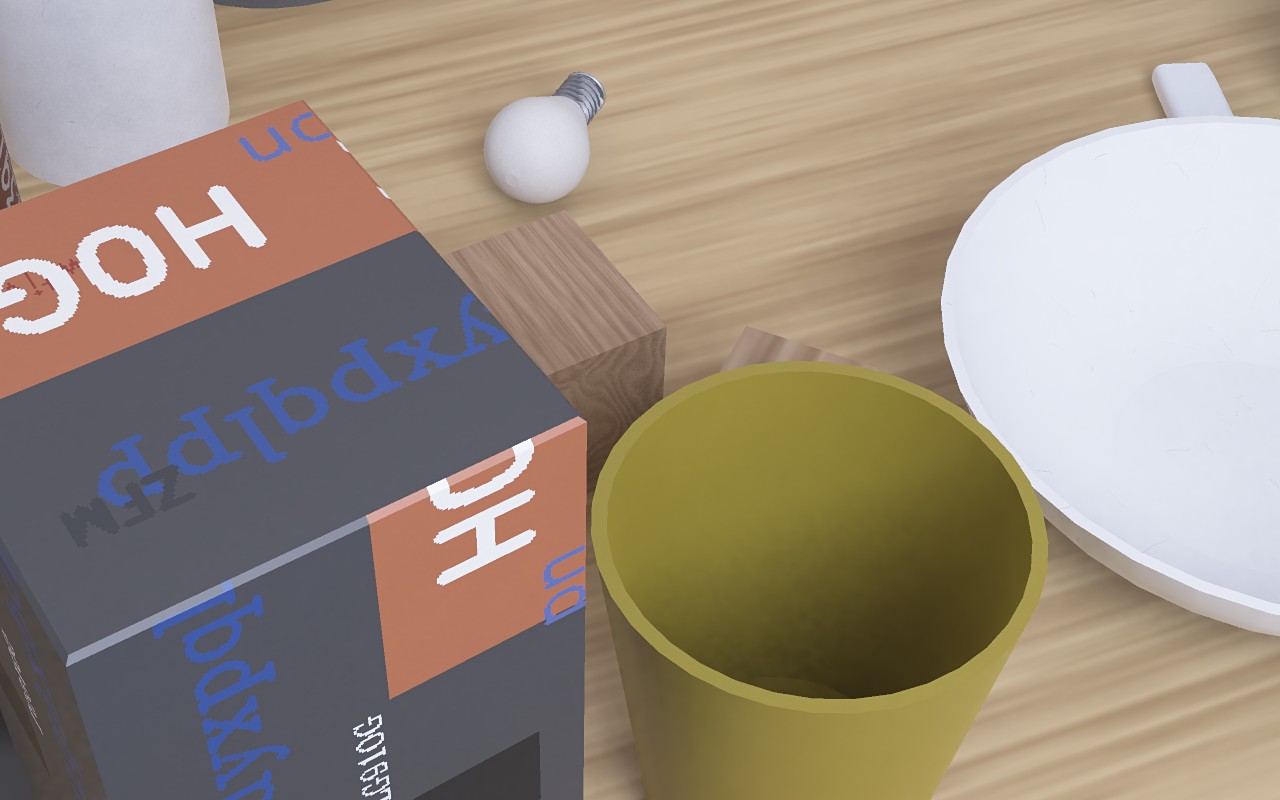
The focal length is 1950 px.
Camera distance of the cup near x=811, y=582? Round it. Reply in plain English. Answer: The range from the camera to the cup near x=811, y=582 is 43 centimetres.
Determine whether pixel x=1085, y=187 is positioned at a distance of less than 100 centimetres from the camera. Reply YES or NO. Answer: YES.
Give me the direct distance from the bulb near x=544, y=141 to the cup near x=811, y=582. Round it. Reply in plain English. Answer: A string stretched from the bulb near x=544, y=141 to the cup near x=811, y=582 would measure 18 centimetres.
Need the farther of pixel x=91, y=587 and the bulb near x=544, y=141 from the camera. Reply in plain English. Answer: Between pixel x=91, y=587 and the bulb near x=544, y=141, the object deeper in the scene is the bulb near x=544, y=141.
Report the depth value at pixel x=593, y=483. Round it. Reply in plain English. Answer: The distance between the lens and pixel x=593, y=483 is 49 centimetres.
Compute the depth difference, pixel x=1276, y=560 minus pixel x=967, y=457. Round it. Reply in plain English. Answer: Subtracting the depth of pixel x=967, y=457 from that of pixel x=1276, y=560 gives 9 centimetres.
